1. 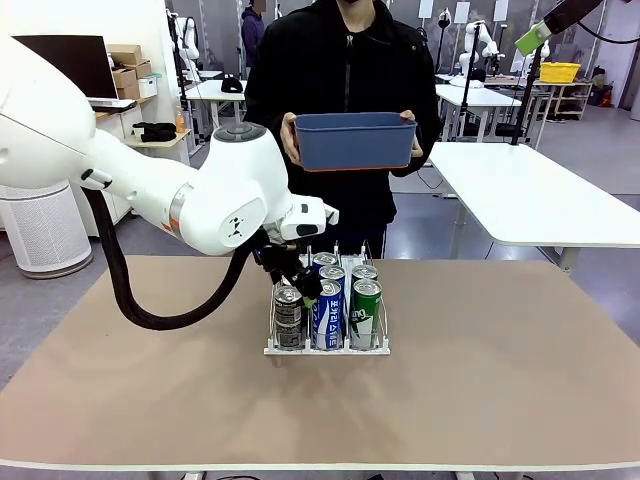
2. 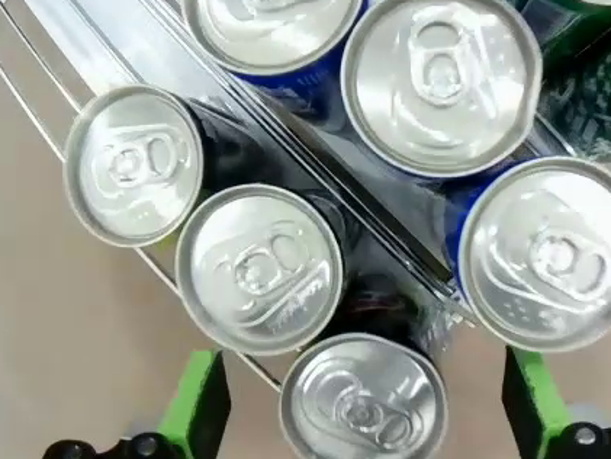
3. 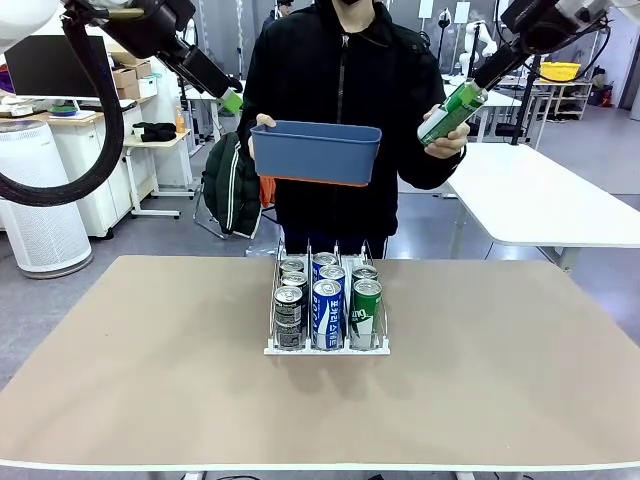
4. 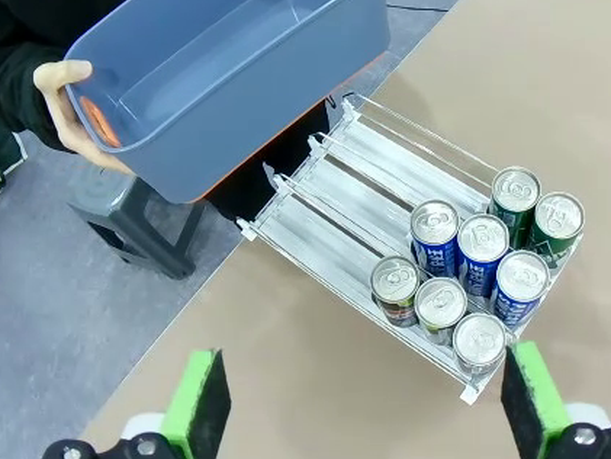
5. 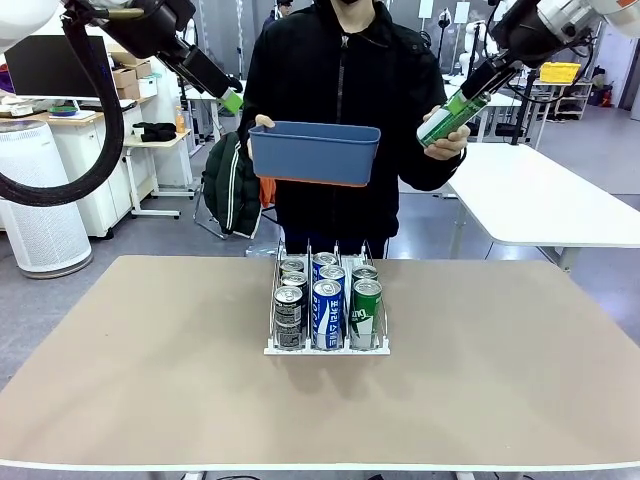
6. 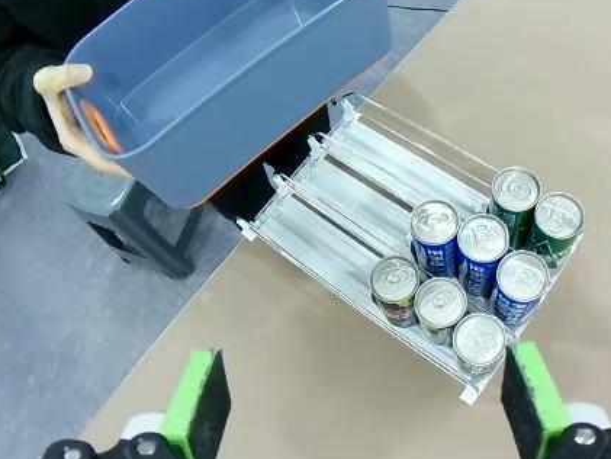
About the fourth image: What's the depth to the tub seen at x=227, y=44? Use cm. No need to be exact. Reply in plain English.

52cm.

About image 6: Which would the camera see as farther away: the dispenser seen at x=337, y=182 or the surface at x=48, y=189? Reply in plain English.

My answer is the surface at x=48, y=189.

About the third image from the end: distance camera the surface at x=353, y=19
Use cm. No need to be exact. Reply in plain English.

Roughly 40cm.

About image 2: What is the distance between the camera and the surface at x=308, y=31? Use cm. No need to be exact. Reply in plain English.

Close to 13cm.

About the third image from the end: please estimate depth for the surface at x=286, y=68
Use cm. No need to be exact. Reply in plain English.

Its depth is about 40cm.

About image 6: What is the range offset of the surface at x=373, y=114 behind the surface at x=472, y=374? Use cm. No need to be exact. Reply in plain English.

Depth difference is 20cm.

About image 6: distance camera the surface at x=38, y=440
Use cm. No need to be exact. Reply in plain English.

Close to 165cm.

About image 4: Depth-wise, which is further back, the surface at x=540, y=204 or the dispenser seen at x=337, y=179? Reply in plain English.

I'd go with the dispenser seen at x=337, y=179.

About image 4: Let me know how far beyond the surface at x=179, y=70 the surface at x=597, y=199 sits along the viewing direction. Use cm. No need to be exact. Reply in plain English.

8cm, approximately.

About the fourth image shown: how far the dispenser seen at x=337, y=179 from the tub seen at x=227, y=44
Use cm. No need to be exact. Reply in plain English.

I get 26cm.

